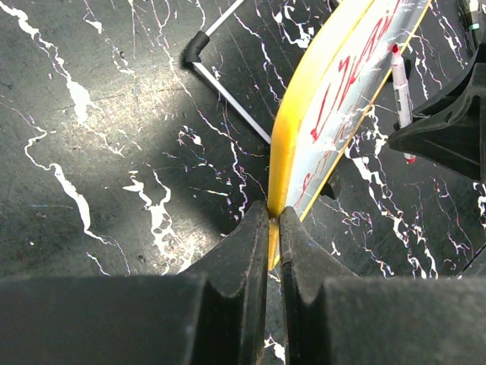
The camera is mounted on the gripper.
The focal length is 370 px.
- In a straight line, how far is the white marker at column 400, row 84 from the fingertips? In millimeters, please. A rough figure will do.
- Close to 166 millimeters.
